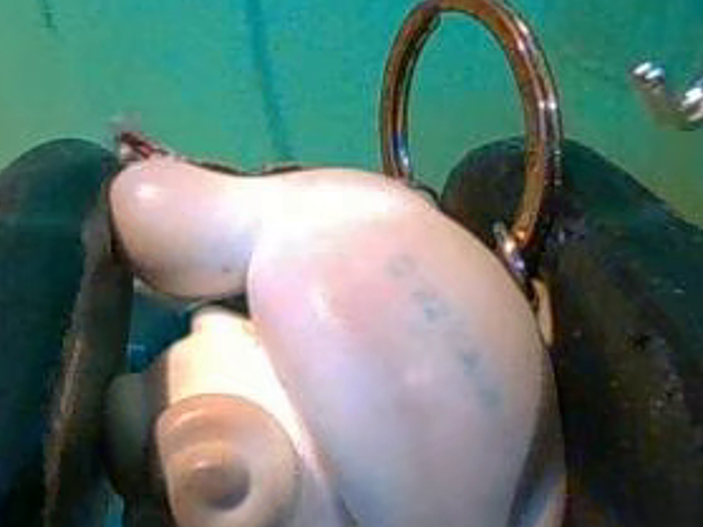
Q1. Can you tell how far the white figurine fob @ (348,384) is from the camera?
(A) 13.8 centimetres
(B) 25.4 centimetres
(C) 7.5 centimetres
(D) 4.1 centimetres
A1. (C) 7.5 centimetres

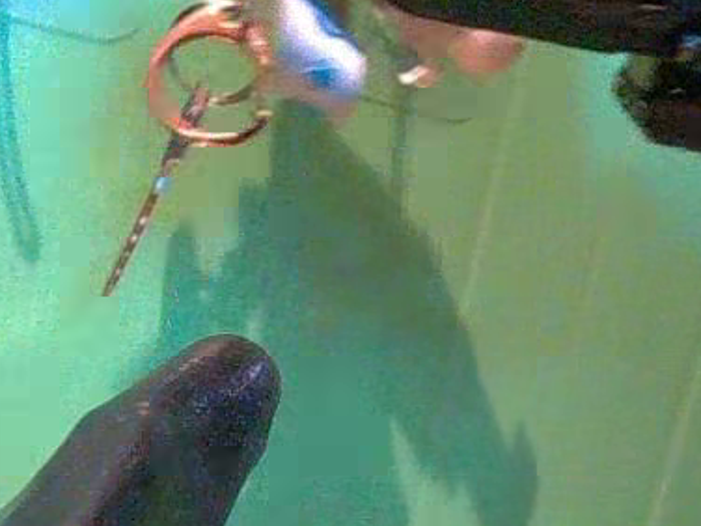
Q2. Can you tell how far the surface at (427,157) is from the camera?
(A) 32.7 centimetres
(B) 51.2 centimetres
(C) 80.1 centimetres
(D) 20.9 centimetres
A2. (D) 20.9 centimetres

